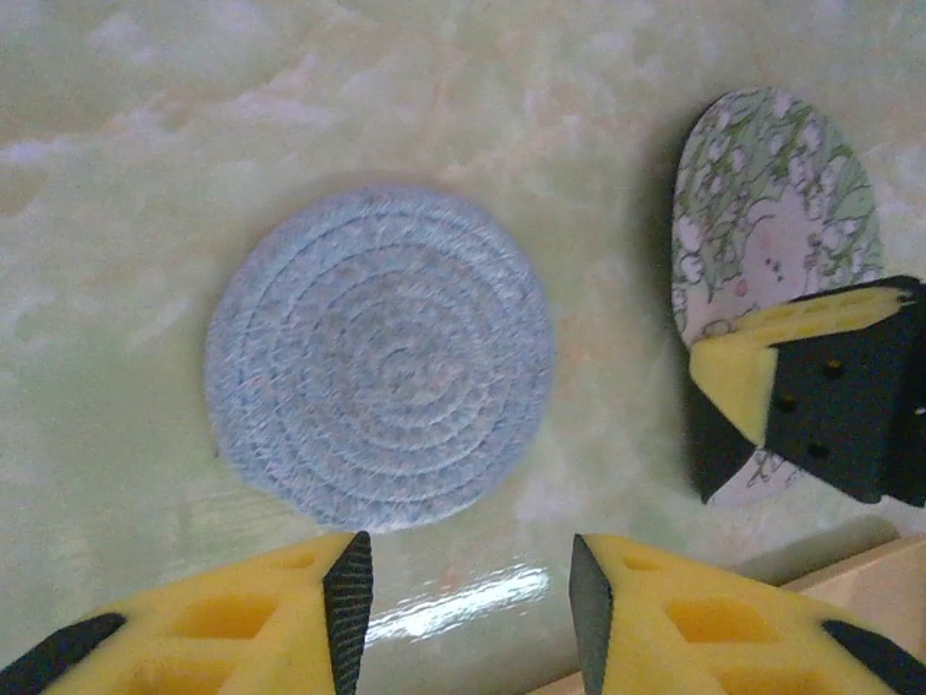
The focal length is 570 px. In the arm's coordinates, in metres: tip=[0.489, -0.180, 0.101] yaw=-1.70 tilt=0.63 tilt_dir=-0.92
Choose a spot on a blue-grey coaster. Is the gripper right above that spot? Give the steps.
Blue-grey coaster: at (381, 339)
Going straight down, the gripper lands at: (347, 428)
Gap right in the picture ~ 0.010 m
Gap up in the picture ~ 0.025 m
Picture right, in the arm's axes = (cos(yaw), sin(yaw)) = (cos(-1.70), sin(-1.70)) = (-0.129, -0.992)
Picture up, in the arm's axes = (-sin(yaw), cos(yaw)) = (0.992, -0.129)
Move = gap right * picture right + gap up * picture up = 0.010 * (-0.129, -0.992) + 0.025 * (0.992, -0.129) = (0.024, -0.013) m
New position = tip + move = (0.489, -0.180) + (0.024, -0.013) = (0.513, -0.193) m
Length of the move = sqrt(0.024**2 + (-0.013)**2) = 0.027 m
Lined up (within 0.02 m)? 0.027 >= 0.02, so no
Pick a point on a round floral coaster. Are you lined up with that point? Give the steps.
Round floral coaster: at (776, 220)
Going straight down, the gripper lands at: (347, 428)
Gap right in the picture ~ 0.188 m
Gap up in the picture ~ 0.072 m
Picture right, in the arm's axes = (cos(yaw), sin(yaw)) = (cos(-1.70), sin(-1.70)) = (-0.129, -0.992)
Picture up, in the arm's axes = (-sin(yaw), cos(yaw)) = (0.992, -0.129)
Move = gap right * picture right + gap up * picture up = 0.188 * (-0.129, -0.992) + 0.072 * (0.992, -0.129) = (0.047, -0.196) m
New position = tip + move = (0.489, -0.180) + (0.047, -0.196) = (0.536, -0.376) m
Length of the move = sqrt(0.047**2 + (-0.196)**2) = 0.202 m
Lined up (within 0.02 m)? 0.202 >= 0.02, so no
